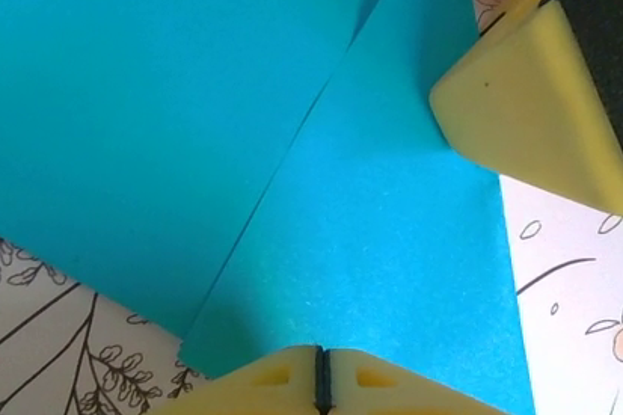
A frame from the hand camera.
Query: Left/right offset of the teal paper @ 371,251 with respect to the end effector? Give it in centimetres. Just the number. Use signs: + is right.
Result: 1.0
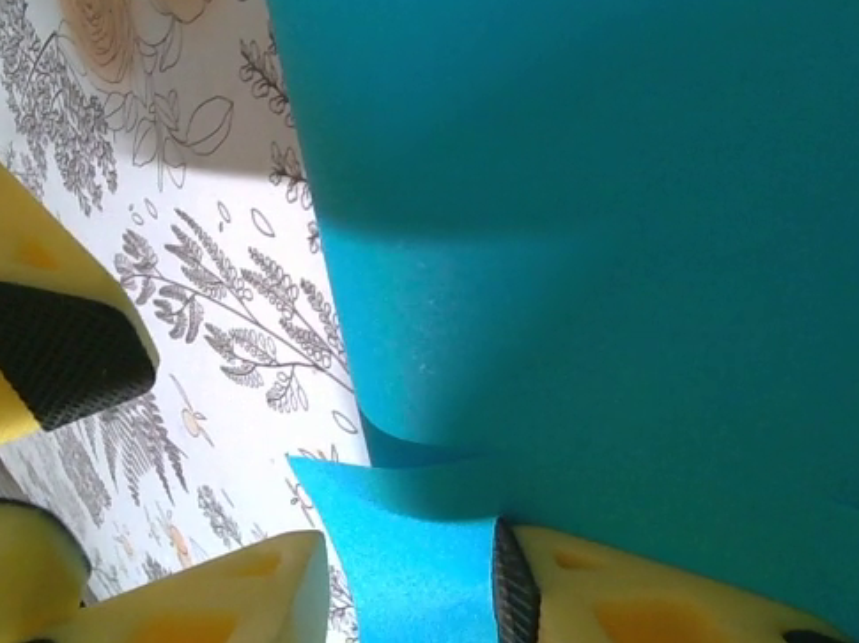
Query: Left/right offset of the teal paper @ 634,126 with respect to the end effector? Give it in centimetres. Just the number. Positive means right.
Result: 1.9
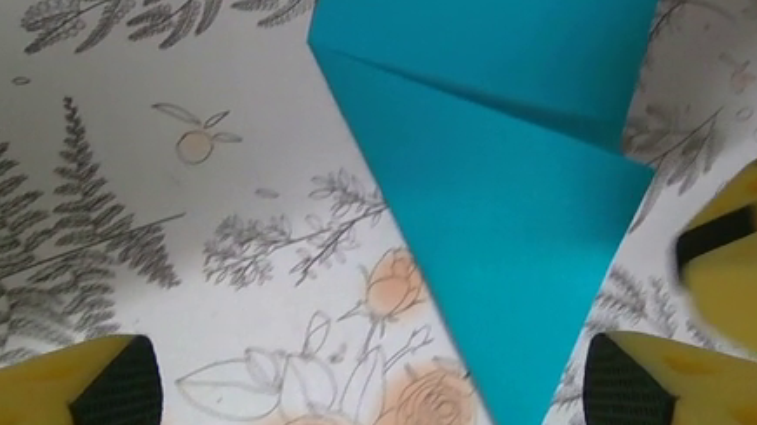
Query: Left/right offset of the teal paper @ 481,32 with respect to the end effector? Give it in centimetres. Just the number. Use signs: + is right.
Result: 3.3
